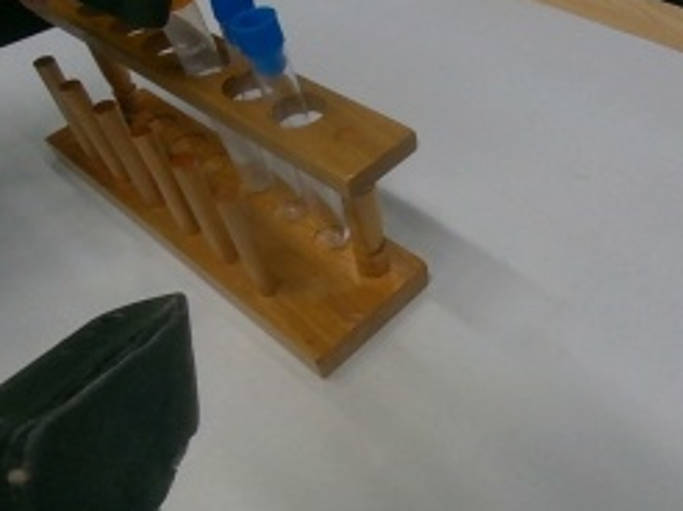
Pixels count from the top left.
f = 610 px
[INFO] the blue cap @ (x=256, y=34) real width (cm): 1.5
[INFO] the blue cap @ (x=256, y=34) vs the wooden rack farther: wooden rack
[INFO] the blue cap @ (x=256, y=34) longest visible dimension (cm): 2.1
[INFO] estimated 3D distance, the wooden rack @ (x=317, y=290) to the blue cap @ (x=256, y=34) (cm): 10.6
